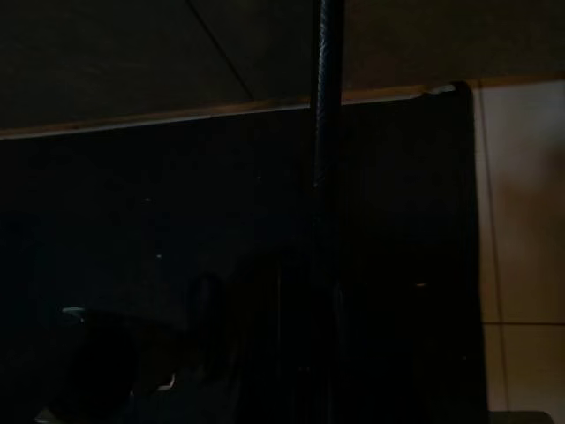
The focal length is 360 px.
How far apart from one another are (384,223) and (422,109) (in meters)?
0.206

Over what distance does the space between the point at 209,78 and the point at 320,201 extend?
1.732 feet

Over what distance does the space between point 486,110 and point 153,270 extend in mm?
656

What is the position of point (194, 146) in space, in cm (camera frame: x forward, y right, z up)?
(68.1, -17.1, 10.8)

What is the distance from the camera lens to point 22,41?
1.501ft

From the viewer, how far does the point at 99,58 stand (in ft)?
1.634

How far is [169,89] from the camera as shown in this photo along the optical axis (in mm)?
603

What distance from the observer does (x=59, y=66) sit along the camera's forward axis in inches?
20.41

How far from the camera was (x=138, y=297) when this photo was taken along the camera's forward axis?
2.220 feet

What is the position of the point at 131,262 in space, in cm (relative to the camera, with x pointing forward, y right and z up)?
(68.8, -29.8, -11.8)

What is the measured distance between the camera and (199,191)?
2.199 ft

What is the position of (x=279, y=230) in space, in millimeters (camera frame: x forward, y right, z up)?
(627, -8, -50)

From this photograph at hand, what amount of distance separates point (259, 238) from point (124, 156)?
329 mm

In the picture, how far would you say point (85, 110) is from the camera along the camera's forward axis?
27.38 inches

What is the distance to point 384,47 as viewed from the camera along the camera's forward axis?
0.494 meters

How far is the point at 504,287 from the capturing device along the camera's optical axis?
56.5cm

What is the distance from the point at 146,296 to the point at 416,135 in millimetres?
572

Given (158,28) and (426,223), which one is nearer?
(158,28)

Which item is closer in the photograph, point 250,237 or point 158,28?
point 158,28

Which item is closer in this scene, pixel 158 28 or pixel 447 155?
pixel 158 28

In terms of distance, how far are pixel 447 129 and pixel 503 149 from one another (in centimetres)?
9.4
